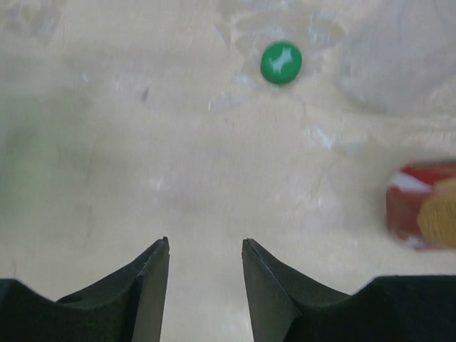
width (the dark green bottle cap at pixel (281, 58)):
29 millimeters
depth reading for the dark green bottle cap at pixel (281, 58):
222 millimeters
